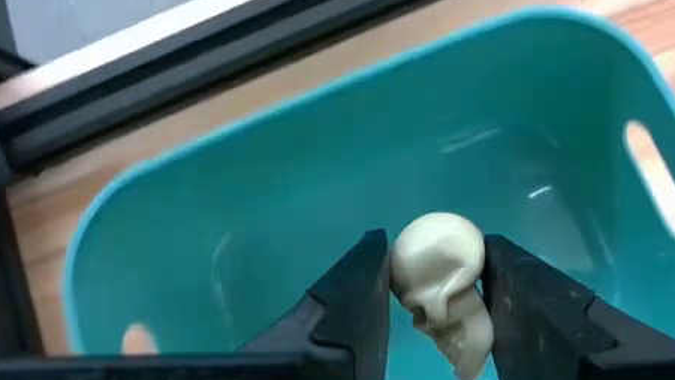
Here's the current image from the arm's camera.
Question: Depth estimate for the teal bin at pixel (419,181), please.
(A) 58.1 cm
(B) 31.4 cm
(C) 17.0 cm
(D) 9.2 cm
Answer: C

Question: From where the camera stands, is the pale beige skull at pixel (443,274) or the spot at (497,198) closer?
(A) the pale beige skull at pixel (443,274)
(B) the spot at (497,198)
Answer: A

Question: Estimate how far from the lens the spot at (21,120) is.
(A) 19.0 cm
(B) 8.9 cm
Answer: A

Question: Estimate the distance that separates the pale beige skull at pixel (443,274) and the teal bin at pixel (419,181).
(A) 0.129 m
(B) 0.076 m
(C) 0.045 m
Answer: B

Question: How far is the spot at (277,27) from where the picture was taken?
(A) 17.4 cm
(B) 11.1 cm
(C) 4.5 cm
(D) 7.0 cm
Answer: A

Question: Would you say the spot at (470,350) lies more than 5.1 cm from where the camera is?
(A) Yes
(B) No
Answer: A

